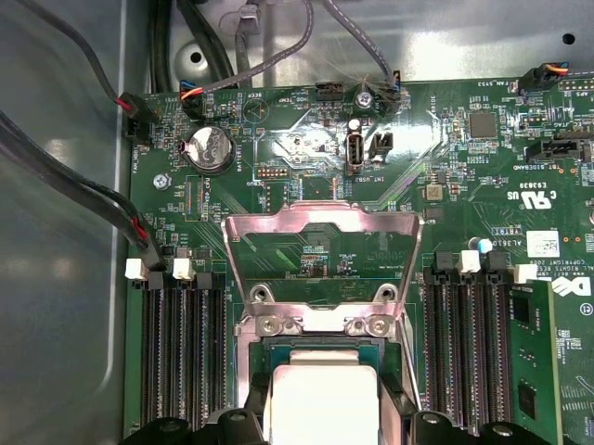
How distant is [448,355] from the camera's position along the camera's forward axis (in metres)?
0.15

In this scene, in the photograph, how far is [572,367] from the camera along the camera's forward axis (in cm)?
15.1

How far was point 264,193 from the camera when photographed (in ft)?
0.55

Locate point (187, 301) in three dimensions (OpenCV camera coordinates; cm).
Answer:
(-4.9, 3.3, 16.2)

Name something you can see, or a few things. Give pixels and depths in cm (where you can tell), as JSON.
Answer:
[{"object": "green motherboard", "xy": [445, 176], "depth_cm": 16.2}, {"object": "cpu cover", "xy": [320, 215]}]

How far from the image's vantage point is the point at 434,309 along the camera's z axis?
0.507 ft

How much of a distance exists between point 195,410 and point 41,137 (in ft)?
0.41

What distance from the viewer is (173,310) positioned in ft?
0.53

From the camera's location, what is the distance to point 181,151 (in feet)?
0.55

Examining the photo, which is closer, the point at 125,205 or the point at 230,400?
the point at 125,205

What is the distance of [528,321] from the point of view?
137 mm

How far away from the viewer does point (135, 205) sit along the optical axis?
0.567ft

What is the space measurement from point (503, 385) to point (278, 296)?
10.0 cm

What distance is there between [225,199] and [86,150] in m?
0.06

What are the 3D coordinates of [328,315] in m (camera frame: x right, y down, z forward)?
(0.013, 0.037, 0.154)

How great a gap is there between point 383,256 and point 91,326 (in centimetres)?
12.6

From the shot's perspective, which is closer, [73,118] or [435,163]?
[73,118]
